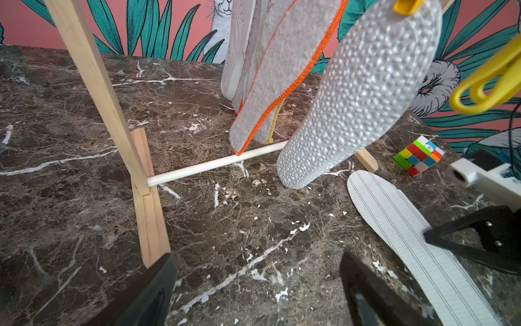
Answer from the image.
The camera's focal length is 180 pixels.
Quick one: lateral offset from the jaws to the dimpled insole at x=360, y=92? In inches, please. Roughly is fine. 4 in right.
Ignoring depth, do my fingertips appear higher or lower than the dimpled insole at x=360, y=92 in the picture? Lower.
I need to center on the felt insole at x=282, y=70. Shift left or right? Right.
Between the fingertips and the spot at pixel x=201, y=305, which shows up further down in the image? The spot at pixel x=201, y=305.
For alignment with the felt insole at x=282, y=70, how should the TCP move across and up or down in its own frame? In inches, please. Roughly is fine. 1 in right and 3 in up.
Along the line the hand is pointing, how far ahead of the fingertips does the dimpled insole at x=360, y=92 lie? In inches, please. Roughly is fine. 4 in.
